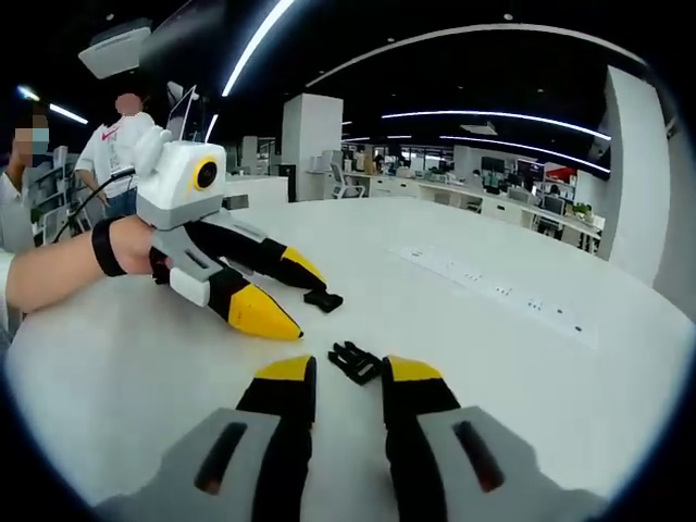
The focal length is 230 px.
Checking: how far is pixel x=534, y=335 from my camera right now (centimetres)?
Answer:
About 13.8 cm.
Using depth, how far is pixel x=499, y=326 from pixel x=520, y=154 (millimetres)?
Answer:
About 6006 mm.
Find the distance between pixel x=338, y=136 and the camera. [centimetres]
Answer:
About 452.3 cm.
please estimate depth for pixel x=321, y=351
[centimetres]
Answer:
About 13.5 cm.
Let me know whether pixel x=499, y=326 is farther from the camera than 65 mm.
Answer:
Yes.
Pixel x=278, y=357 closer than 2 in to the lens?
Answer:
No.
